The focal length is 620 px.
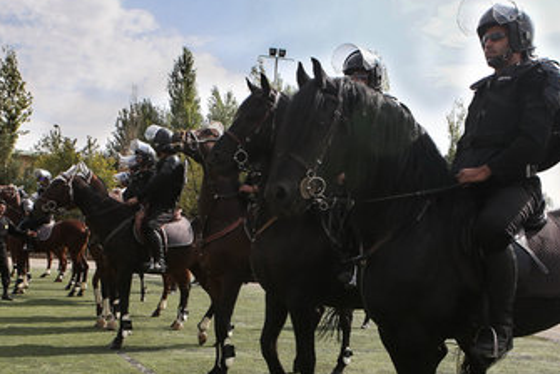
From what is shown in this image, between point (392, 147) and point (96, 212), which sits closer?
point (392, 147)

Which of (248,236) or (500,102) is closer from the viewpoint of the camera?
(500,102)

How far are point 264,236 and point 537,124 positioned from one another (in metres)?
2.88

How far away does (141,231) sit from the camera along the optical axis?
9.94m

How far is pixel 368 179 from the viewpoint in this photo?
4.09m

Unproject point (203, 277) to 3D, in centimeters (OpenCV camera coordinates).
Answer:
(-125, 148, 1005)

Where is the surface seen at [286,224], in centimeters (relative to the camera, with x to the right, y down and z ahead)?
(6, 36, 600)

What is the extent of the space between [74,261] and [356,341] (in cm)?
996

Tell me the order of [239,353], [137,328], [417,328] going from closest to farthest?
[417,328] → [239,353] → [137,328]

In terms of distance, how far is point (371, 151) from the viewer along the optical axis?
406cm

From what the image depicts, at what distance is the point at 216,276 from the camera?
850 cm

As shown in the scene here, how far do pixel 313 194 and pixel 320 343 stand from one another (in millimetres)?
7793

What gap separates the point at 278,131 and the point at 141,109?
57.0m

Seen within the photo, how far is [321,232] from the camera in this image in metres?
5.93

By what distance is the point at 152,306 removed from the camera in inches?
624

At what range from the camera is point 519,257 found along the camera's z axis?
4.13 meters

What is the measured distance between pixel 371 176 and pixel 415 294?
2.67 ft

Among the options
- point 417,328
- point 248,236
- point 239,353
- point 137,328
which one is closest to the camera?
point 417,328

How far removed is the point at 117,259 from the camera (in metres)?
10.1

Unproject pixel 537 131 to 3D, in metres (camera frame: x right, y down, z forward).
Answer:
(1.55, -0.34, 3.86)

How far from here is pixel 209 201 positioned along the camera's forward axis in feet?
26.3

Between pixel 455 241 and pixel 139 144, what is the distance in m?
7.84

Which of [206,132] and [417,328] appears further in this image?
[206,132]
